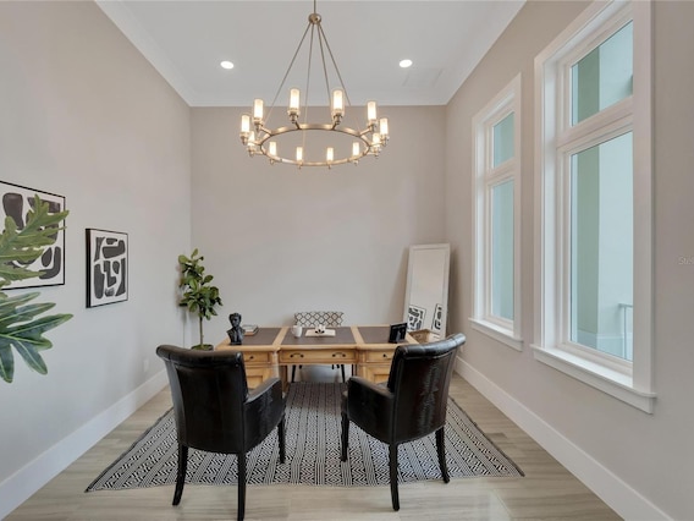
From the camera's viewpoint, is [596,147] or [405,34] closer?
[596,147]

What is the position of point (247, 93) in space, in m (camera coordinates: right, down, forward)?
(-1.34, -2.23, 4.45)

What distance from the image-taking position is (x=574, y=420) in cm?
231

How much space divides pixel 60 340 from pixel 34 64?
5.91ft

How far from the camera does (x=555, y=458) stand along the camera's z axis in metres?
2.47

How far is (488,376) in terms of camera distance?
140 inches

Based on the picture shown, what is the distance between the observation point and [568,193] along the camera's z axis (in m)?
2.59

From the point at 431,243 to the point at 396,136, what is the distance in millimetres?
1576

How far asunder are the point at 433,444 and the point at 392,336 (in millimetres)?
890

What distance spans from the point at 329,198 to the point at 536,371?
3145mm

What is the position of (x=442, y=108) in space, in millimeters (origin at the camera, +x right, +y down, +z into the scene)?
(1325, -2126, 4778)

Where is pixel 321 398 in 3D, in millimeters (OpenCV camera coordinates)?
(-271, 1436, 3515)

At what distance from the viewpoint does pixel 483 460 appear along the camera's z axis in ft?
8.02

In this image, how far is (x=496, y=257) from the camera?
377 cm

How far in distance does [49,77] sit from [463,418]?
4116mm

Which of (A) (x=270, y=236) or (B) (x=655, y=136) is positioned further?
(A) (x=270, y=236)

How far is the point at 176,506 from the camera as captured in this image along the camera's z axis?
1.93 m

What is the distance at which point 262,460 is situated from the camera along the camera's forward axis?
2375 millimetres

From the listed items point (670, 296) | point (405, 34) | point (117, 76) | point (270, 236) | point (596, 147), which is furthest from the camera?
point (270, 236)

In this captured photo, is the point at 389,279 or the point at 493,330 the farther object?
the point at 389,279

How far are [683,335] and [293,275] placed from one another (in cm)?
382

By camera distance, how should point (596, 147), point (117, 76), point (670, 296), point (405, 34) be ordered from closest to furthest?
point (670, 296) < point (596, 147) < point (117, 76) < point (405, 34)

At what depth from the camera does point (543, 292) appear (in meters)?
2.64
